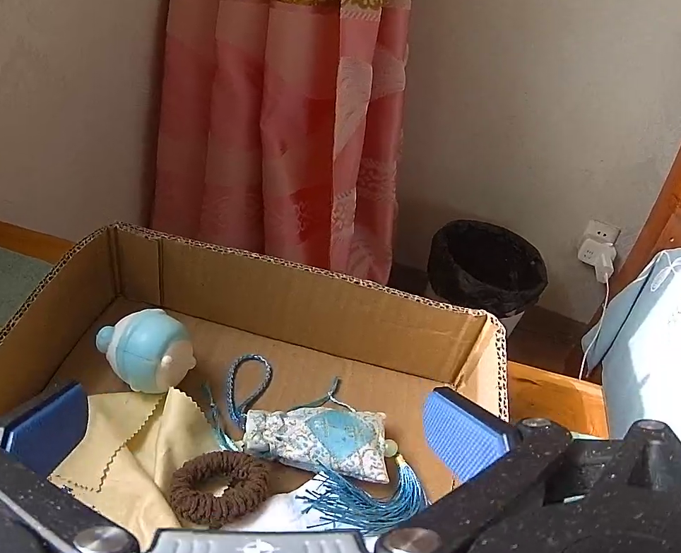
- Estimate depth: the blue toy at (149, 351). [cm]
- 25.9 cm.
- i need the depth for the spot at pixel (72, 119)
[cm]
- 51.7 cm.
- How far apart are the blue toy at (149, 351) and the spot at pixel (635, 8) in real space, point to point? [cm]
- 107.0 cm.
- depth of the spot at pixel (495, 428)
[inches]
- 4.1 in.
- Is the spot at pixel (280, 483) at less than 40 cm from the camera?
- Yep.
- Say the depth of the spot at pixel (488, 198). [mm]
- 1133 mm.
